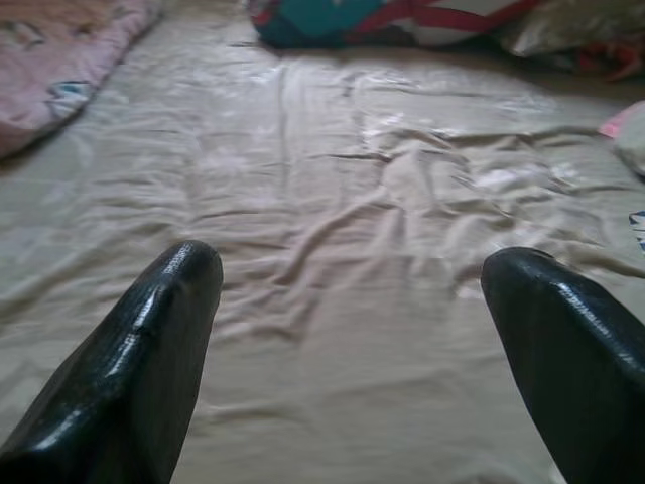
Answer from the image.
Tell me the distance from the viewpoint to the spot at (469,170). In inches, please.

24.4

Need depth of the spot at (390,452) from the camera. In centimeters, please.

30.1

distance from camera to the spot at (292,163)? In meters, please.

0.599

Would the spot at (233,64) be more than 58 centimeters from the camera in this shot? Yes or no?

Yes

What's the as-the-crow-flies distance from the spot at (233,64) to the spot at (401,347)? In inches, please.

29.6

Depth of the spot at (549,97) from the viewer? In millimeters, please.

848

